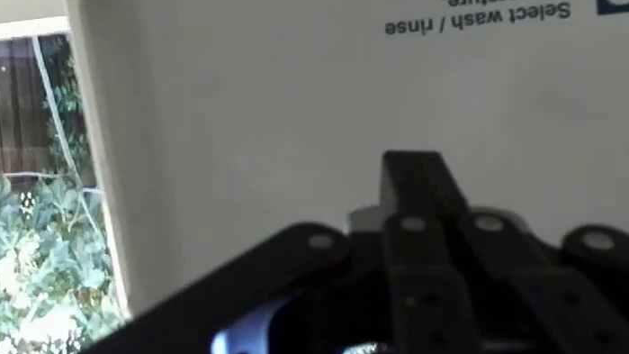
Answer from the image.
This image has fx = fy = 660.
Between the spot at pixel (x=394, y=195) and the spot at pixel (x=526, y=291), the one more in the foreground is the spot at pixel (x=526, y=291).
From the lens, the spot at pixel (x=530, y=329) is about 10 centimetres away.
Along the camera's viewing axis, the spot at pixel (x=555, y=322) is 10 centimetres out.
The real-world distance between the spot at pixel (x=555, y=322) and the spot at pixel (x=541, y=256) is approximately 3 centimetres.
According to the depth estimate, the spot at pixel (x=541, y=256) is 12 centimetres from the camera.
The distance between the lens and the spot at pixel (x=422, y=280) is 10 centimetres.
